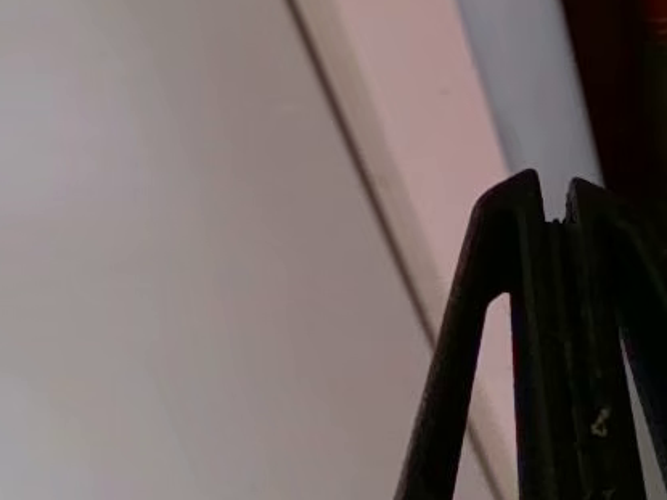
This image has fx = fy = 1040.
[request] depth of the surface at <121, 285>
Measure in inches. Return JSON.
[reply] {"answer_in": 32.0}
[request] Depth-wise, the surface at <161, 462> or the surface at <306, 55>: which comes first? Return JSON.
[reply] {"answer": "surface at <306, 55>"}
[request] Give the depth of the surface at <182, 119> relative to the camera. Measure in inches. Return JSON.
[reply] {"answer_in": 27.9}
[request] If I drew a straight line from the surface at <306, 55> to the surface at <57, 110>, how long would it be? Measure in inches. Return JSON.
[reply] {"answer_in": 6.7}
